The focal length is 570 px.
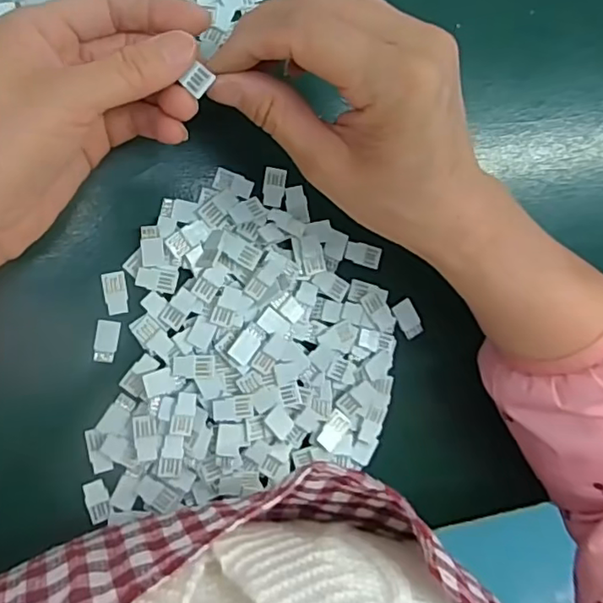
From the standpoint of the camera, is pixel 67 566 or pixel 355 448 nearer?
pixel 67 566

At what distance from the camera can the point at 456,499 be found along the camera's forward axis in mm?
378

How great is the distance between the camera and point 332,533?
28.7 centimetres

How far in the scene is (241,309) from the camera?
297mm

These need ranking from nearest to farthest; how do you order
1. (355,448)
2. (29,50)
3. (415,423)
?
(29,50)
(355,448)
(415,423)

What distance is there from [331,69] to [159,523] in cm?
21.0

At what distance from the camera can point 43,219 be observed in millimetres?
219

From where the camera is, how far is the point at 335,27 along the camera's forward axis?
18.9 centimetres

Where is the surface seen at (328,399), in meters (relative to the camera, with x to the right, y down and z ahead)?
(0.009, 0.046, 0.320)

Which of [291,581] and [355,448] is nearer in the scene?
[291,581]

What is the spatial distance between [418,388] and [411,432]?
29 millimetres

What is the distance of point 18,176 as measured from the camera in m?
0.19

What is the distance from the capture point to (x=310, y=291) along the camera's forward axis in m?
0.31

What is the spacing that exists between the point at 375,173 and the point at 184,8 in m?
0.11

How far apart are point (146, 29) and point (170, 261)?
4.54 inches

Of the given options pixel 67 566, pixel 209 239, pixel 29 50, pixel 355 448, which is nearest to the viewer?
pixel 29 50

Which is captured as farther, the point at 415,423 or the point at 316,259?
the point at 415,423

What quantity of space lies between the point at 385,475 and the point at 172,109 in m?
0.26

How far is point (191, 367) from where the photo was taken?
0.954ft

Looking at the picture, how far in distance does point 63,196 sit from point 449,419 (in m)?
0.25

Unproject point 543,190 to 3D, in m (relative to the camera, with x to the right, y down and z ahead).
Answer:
(0.137, -0.070, 0.356)

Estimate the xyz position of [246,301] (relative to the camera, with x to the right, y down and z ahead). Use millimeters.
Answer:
(-31, -3, 297)

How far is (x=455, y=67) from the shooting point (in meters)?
0.20
